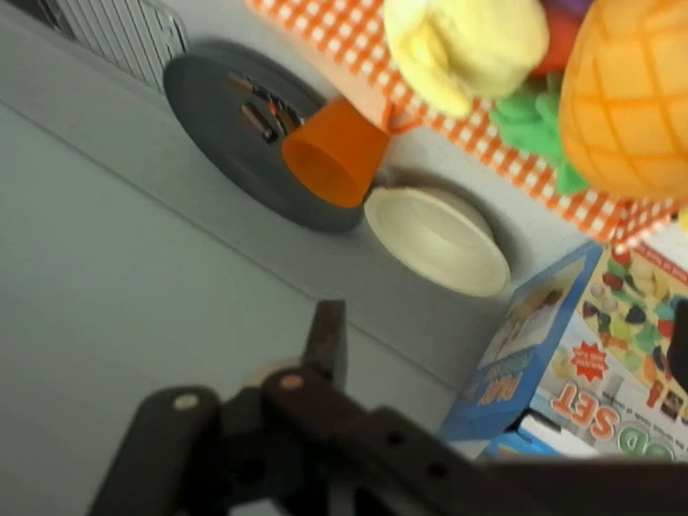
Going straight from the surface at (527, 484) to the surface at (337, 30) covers 0.277 m.
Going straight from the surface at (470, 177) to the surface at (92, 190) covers 0.468 m.
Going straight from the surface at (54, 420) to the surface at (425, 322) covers 0.403 m.
